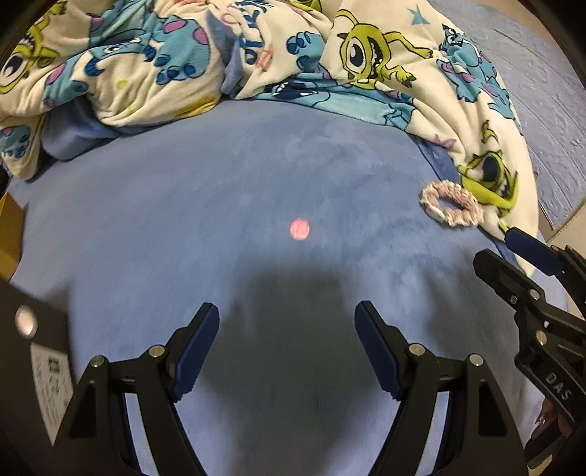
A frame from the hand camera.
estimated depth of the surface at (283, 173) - 9.1 in
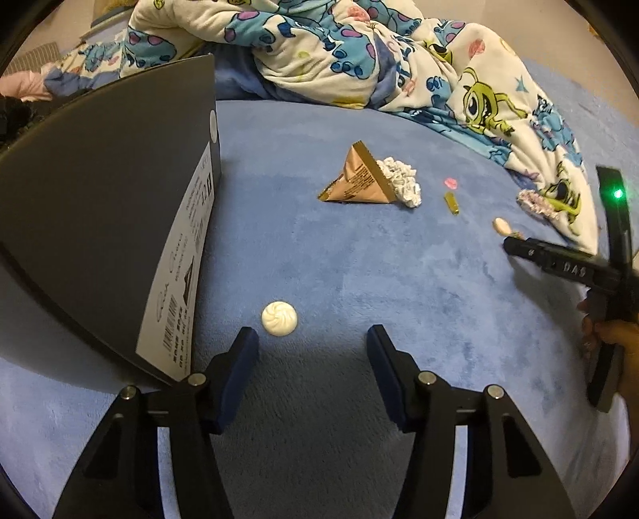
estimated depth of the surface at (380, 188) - 7.8 in
